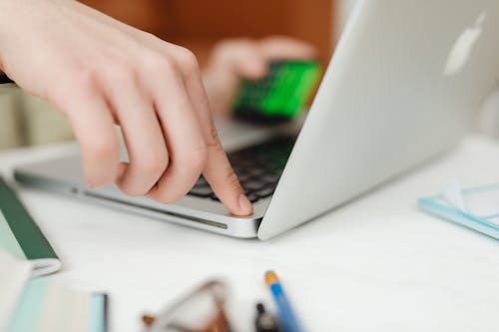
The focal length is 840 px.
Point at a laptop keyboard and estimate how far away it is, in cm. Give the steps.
Location: (254, 168)
Endpoints: (193, 195), (293, 144)
Apparent span = sqrt((293 - 193)**2 + (195 - 144)**2) = 112 px
Actual span ~ 9.1 cm
Distance = focal length * actual span / apparent span = 840 * 9.1 / 112 = 68.2 cm
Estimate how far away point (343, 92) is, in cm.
51.5
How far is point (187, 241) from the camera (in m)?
0.56
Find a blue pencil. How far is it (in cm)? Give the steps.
Location: (282, 304)
Endpoints: (268, 271), (294, 331)
Apparent span = sqrt((294 - 268)**2 + (331 - 271)**2) = 65 px
Actual span ~ 3.6 cm
Distance = focal length * actual span / apparent span = 840 * 3.6 / 65 = 46.5 cm
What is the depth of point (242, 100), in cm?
91.0
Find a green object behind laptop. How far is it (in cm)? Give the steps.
Location: (278, 92)
Endpoints: (236, 116), (320, 67)
Apparent span = sqrt((320 - 236)**2 + (116 - 67)**2) = 97 px
Actual span ~ 10.2 cm
Distance = focal length * actual span / apparent span = 840 * 10.2 / 97 = 88.3 cm
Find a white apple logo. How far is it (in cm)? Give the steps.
Location: (464, 47)
Endpoints: (447, 75), (485, 12)
Apparent span = sqrt((485 - 447)**2 + (75 - 12)**2) = 74 px
Actual span ~ 5.4 cm
Distance = focal length * actual span / apparent span = 840 * 5.4 / 74 = 61.3 cm
